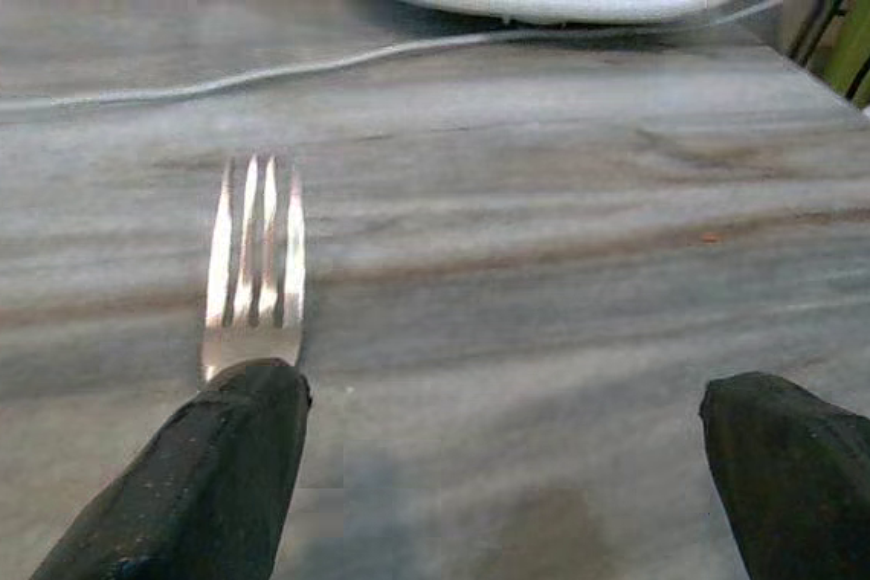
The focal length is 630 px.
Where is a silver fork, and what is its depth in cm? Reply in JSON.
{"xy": [243, 331], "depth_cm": 15.2}
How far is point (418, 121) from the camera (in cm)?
23.9
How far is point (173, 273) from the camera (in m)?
0.164
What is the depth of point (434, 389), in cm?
14.4
